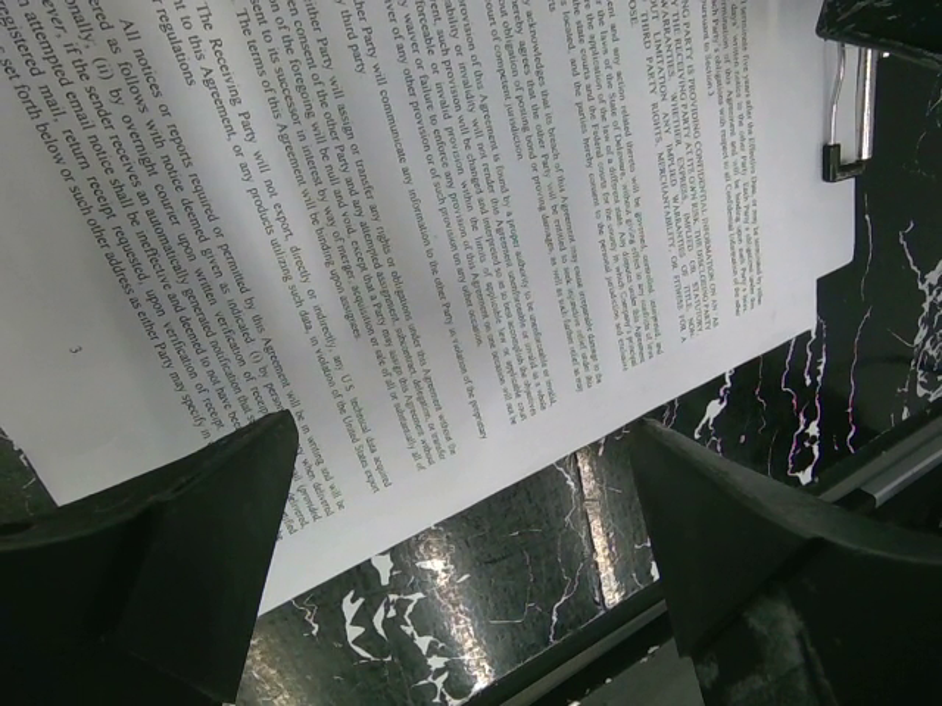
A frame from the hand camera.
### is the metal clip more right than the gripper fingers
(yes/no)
yes

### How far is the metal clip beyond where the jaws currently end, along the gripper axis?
14.0 centimeters

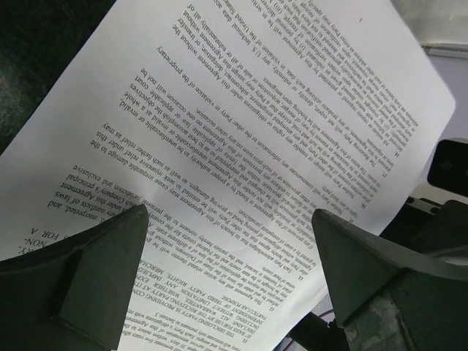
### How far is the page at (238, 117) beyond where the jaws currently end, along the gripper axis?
4.1 centimeters

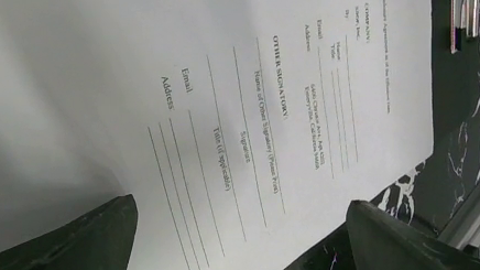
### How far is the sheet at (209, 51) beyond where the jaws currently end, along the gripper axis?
5.3 centimeters

